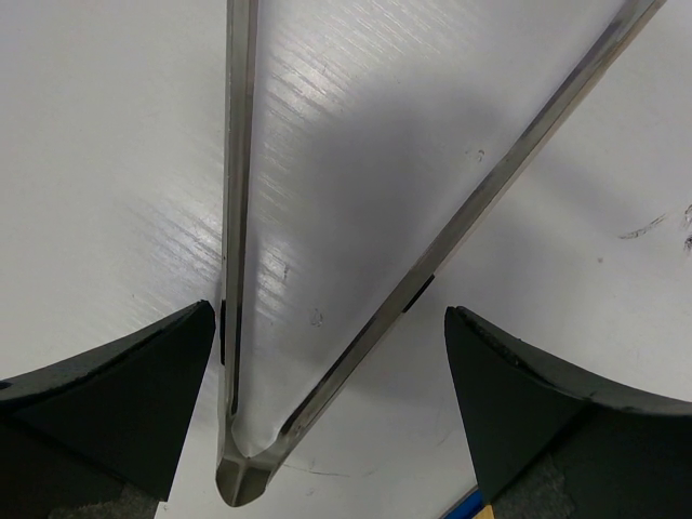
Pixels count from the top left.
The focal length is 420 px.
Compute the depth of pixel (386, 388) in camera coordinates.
Estimated at 16.5 cm.

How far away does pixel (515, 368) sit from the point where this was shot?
I'd say 9.2 cm.

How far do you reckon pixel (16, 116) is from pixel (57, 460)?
Straight line: 12.5 cm.

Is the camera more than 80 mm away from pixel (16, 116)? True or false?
true

